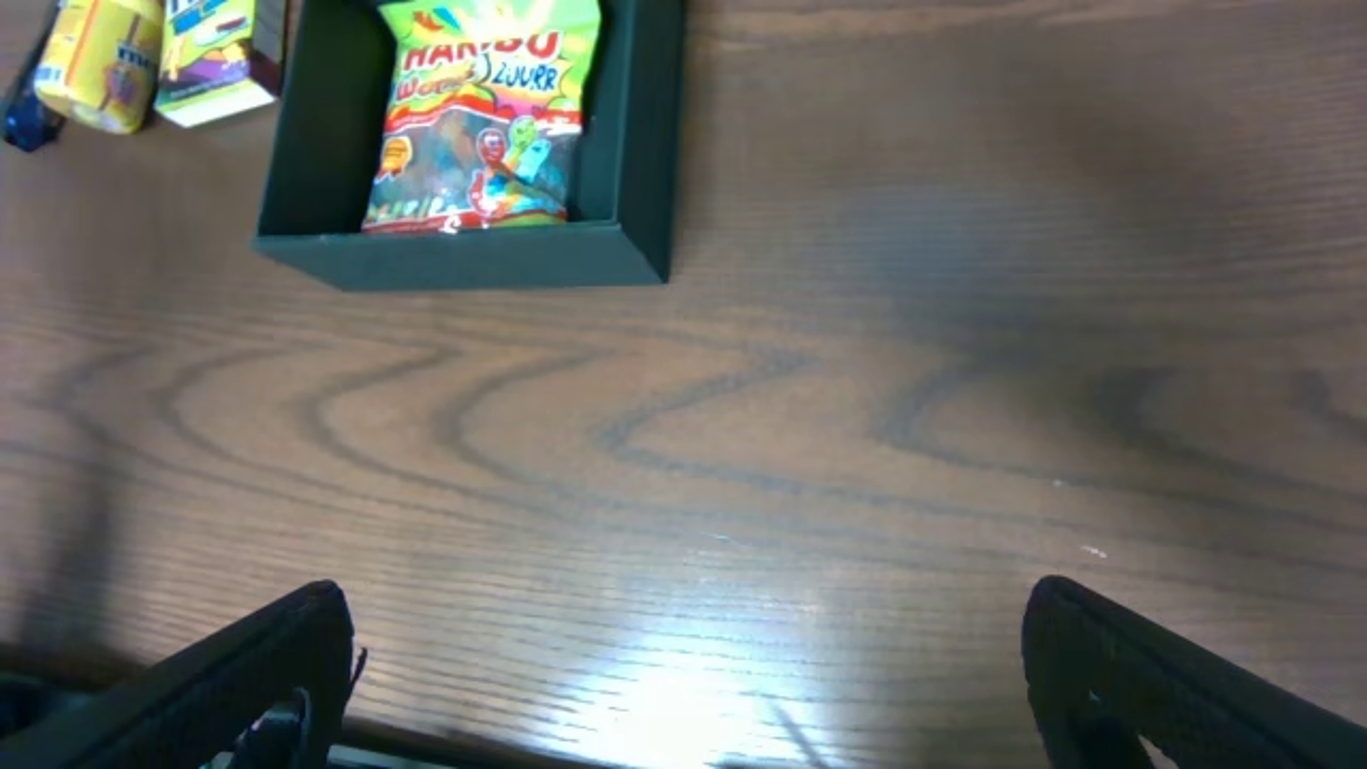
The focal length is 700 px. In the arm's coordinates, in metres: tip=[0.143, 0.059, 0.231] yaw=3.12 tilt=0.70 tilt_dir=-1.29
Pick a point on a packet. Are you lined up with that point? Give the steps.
Packet: pixel (496, 54)
Where the gripper would land, going straight down: (804, 574)
Offset right in the image ≈ -0.163 m
Offset up in the image ≈ 0.289 m
Image right, in the arm's axes = (cos(yaw), sin(yaw)) = (cos(3.12), sin(3.12)) = (-1.000, 0.022)
Image up, in the arm's axes = (-sin(yaw), cos(yaw)) = (-0.022, -1.000)
Move = offset right × image right + offset up × image up = -0.163 × (-1.000, 0.022) + 0.289 × (-0.022, -1.000) = (0.157, -0.293) m
Goal = tip + move = (0.143, 0.059) + (0.157, -0.293) = (0.300, -0.234) m
Length of the move = √(0.157² + (-0.293)²) = 0.332 m
Lined up (within 0.02 m)? 0.332 ≥ 0.02, so no
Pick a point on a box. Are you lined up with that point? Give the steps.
Box: pixel (609, 248)
Where the gripper would land, going straight down: (804, 574)
Offset right in the image ≈ -0.080 m
Offset up in the image ≈ 0.147 m
Image right, in the arm's axes = (cos(yaw), sin(yaw)) = (cos(3.12), sin(3.12)) = (-1.000, 0.022)
Image up, in the arm's axes = (-sin(yaw), cos(yaw)) = (-0.022, -1.000)
Move = offset right × image right + offset up × image up = -0.080 × (-1.000, 0.022) + 0.147 × (-0.022, -1.000) = (0.077, -0.149) m
Goal = tip + move = (0.143, 0.059) + (0.077, -0.149) = (0.220, -0.090) m
Length of the move = √(0.077² + (-0.149)²) = 0.168 m
Lined up (within 0.02 m)? 0.168 ≥ 0.02, so no
